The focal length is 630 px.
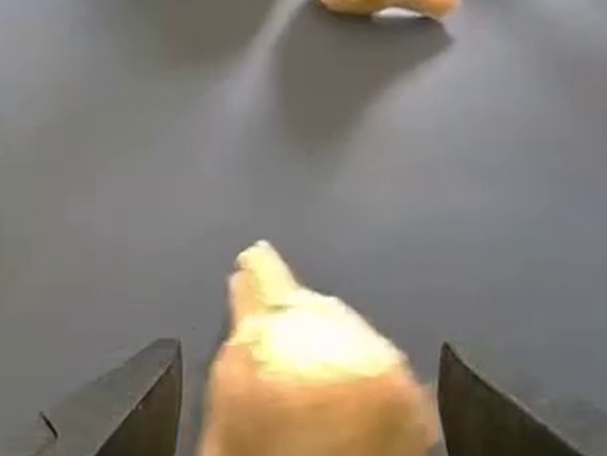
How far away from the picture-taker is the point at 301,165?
198mm

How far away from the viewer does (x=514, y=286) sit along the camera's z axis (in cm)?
18.5

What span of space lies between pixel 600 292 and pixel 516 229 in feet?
0.097

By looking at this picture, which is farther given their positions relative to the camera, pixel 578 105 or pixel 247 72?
pixel 578 105

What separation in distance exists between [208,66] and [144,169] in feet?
0.181

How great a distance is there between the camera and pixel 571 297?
187 mm

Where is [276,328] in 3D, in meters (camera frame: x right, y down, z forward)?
(-0.005, 0.019, 0.116)

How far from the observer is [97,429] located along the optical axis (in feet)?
0.230

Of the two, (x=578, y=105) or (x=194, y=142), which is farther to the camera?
(x=578, y=105)

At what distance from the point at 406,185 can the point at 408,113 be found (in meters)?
0.036

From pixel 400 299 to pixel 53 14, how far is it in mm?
158

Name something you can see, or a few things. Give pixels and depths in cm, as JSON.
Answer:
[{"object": "garlic bulb", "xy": [311, 416], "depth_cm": 10.6}]

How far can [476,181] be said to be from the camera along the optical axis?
211 millimetres

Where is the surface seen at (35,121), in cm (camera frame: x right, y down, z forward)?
(-8.2, -3.2, 18.7)

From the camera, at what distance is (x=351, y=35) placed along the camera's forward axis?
9.83 inches

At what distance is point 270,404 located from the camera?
10.8cm

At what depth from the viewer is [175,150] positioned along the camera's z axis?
0.191 metres

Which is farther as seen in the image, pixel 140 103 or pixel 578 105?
pixel 578 105
